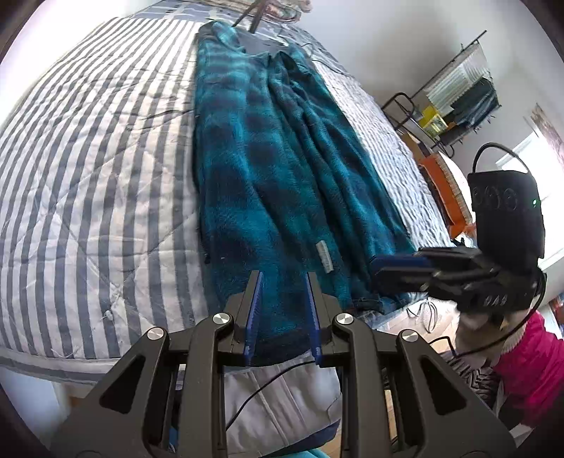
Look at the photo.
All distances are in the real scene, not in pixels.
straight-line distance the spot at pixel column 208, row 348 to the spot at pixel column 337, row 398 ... 49.4 centimeters
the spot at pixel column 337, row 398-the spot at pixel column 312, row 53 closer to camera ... The spot at pixel column 337, row 398
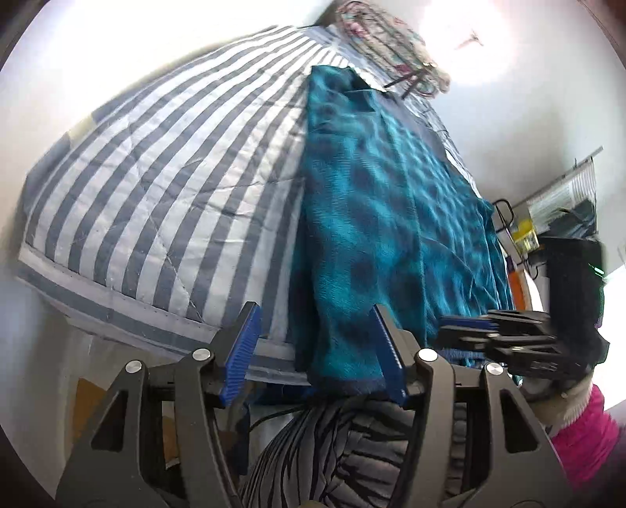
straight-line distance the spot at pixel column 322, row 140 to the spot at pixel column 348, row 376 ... 22.3 centimeters
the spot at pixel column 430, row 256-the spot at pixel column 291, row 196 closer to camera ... The spot at pixel column 291, row 196
